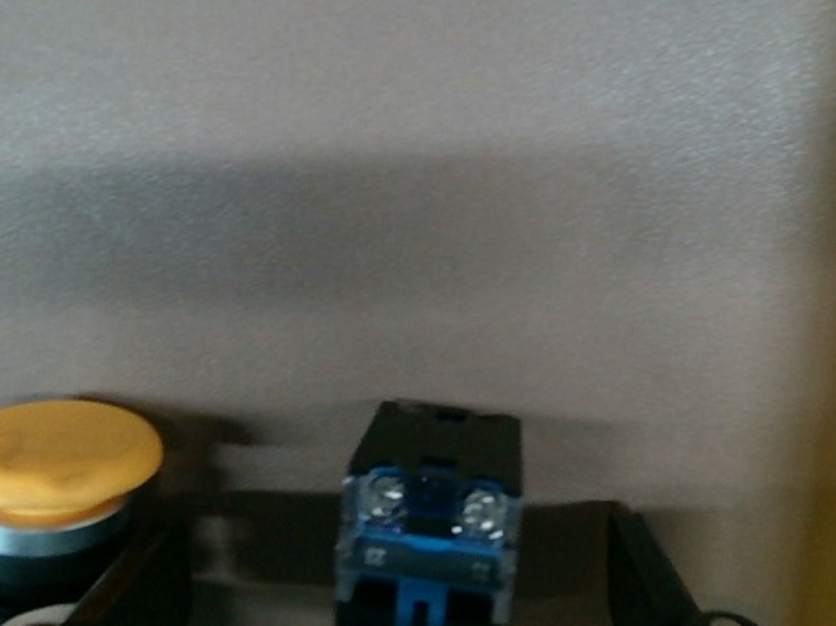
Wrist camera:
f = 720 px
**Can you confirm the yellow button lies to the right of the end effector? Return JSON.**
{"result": false}

